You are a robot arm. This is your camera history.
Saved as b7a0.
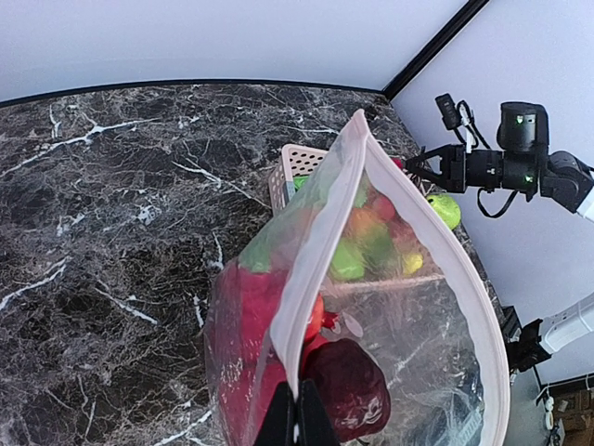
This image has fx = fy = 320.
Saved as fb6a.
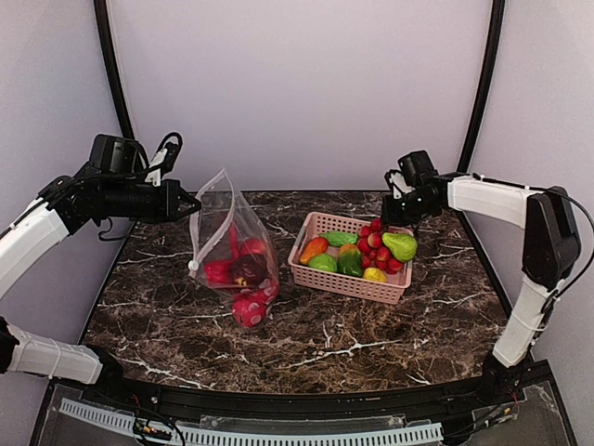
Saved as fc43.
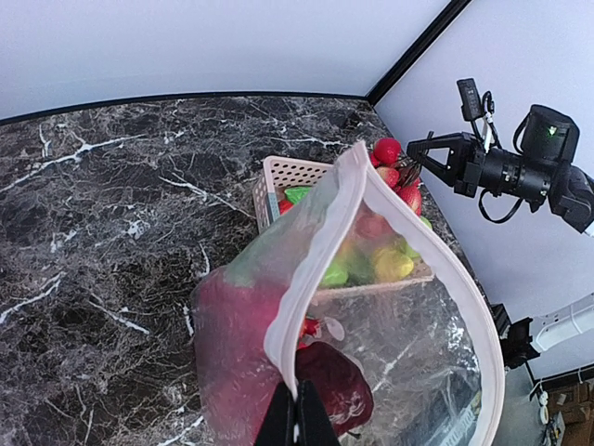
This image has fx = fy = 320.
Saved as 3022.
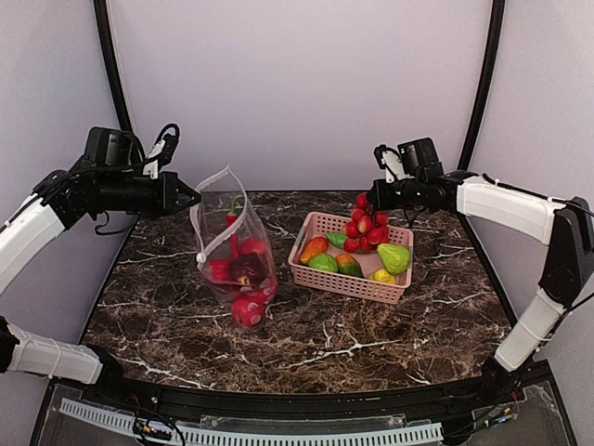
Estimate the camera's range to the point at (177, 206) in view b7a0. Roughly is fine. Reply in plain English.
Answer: Somewhere near 42 centimeters.
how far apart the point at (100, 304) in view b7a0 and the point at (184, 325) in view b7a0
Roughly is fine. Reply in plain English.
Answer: 10 centimeters
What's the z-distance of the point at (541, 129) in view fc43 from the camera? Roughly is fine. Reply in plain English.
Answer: Estimated at 29 centimeters.
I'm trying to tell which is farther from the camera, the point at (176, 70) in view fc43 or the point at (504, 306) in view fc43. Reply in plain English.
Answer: The point at (504, 306) in view fc43 is more distant.
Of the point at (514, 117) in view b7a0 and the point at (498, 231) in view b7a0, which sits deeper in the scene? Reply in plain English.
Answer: It would be the point at (498, 231) in view b7a0.
